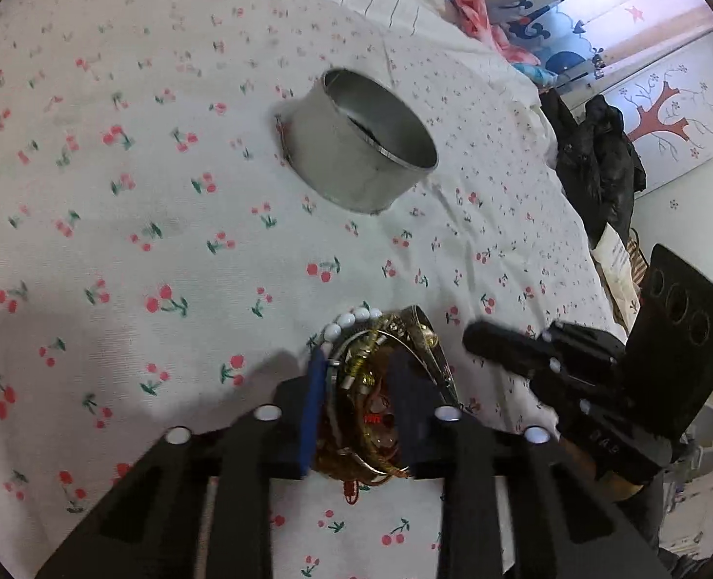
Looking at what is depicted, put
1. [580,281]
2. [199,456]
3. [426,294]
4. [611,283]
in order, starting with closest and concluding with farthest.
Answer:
[199,456], [426,294], [580,281], [611,283]

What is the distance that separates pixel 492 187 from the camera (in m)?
0.33

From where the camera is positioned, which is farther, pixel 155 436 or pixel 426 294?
pixel 426 294

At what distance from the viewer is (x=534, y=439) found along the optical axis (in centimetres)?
6.3

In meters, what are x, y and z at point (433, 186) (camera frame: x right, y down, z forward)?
(0.069, -0.092, 0.253)

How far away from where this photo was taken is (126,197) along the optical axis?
0.10 metres

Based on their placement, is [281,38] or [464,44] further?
[464,44]

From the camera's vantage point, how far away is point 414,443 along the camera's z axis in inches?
2.83

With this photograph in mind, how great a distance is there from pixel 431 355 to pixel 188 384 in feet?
0.36

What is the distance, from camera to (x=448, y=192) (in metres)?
0.27

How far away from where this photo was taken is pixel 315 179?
16.9 cm

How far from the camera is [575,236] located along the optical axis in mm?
559

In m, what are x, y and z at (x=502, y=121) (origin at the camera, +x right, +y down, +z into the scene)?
(0.297, -0.338, 0.489)

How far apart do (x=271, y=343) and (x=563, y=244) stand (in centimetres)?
56.9

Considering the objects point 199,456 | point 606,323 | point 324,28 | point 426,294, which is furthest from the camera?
point 606,323

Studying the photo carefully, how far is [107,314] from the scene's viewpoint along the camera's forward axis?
0.292ft

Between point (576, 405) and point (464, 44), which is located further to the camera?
point (464, 44)

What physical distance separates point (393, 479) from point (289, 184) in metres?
0.17

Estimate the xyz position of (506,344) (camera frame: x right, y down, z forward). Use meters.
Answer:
(0.075, 0.028, 0.136)

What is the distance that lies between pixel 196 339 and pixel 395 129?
203mm

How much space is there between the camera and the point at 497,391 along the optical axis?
0.684 feet

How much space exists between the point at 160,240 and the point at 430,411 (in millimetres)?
123
